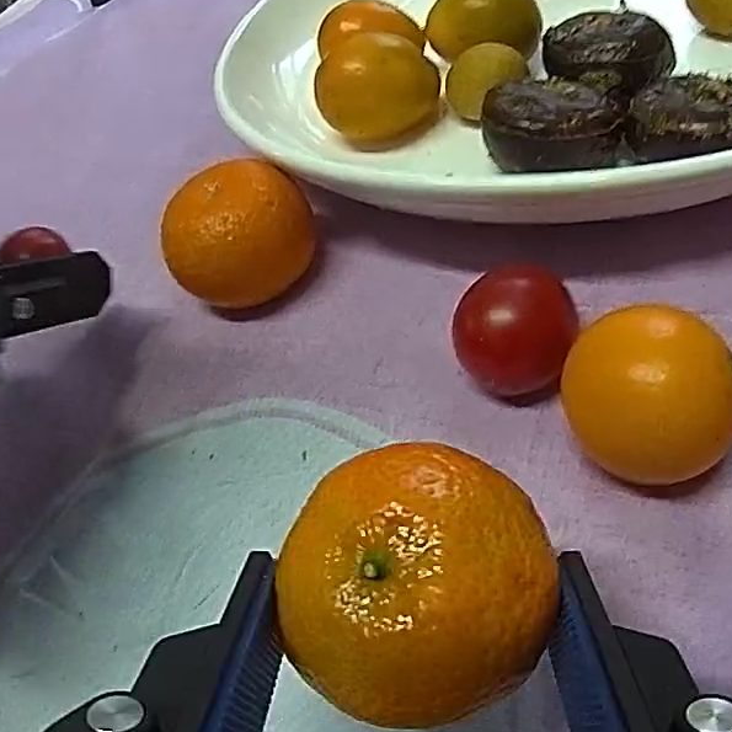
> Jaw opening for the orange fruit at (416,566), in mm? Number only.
40
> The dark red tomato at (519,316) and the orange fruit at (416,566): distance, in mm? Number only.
84
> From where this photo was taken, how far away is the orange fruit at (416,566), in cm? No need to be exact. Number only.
10
